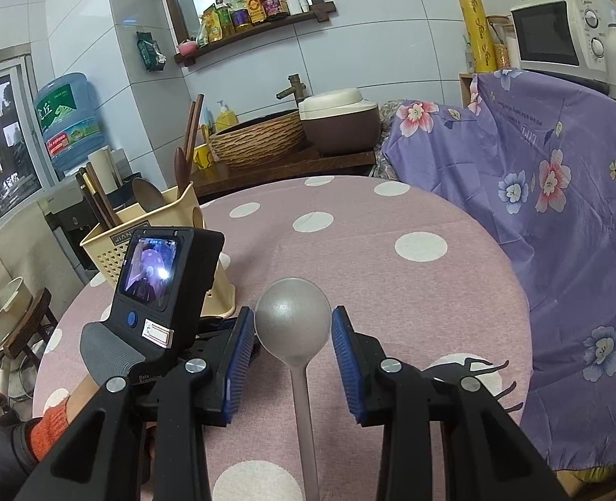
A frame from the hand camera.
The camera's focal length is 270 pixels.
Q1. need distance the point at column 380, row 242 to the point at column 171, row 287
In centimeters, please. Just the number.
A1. 29.4

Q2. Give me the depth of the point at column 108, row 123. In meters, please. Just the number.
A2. 0.831

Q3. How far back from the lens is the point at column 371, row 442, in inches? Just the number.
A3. 6.5

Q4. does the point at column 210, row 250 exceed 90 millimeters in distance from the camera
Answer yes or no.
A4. yes

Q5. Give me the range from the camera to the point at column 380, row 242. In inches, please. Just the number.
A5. 14.7

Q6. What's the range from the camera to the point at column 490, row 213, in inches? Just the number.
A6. 24.3

